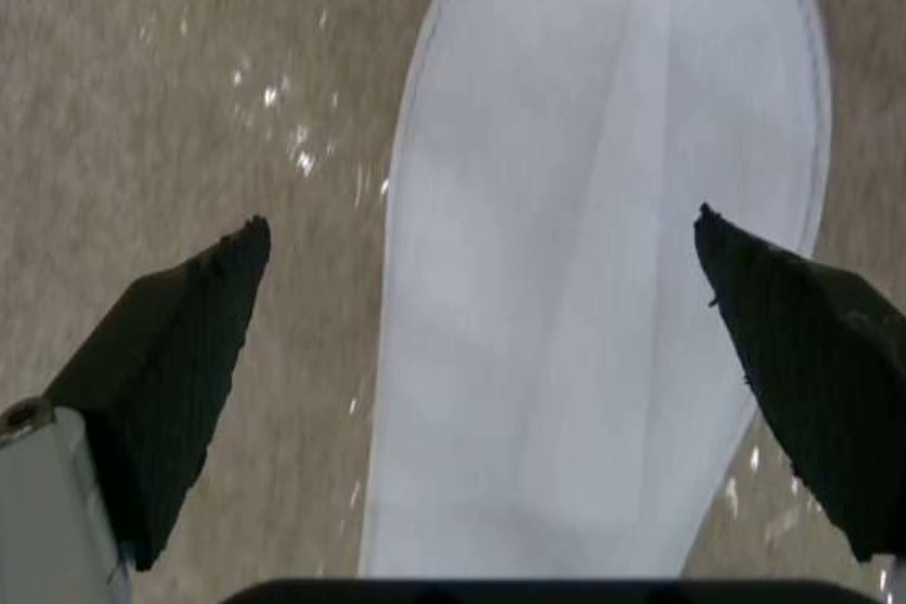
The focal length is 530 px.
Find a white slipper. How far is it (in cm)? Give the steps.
Location: (620, 63)
Edge pixels: (389, 201), (814, 234)
Size in pixels = sqrt((814 - 389)**2 + (234 - 201)**2) = 426 px
Physical size ~ 11.7 cm
Depth = focal length * physical size / size in pixels = 530 * 11.7 / 426 = 14.6 cm
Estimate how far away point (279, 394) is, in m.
0.20
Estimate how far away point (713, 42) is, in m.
0.13
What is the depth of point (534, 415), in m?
0.16
